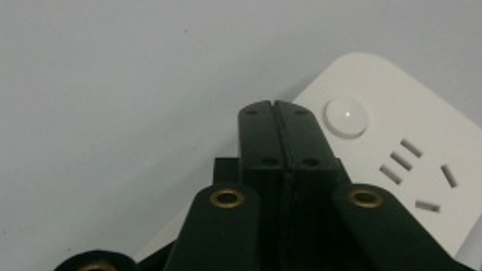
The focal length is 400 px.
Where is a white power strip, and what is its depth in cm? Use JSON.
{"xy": [414, 149], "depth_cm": 12.9}
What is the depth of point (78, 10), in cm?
18.0
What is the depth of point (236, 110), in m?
0.17
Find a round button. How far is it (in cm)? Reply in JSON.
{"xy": [345, 112], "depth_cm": 13.0}
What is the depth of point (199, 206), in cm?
7.3
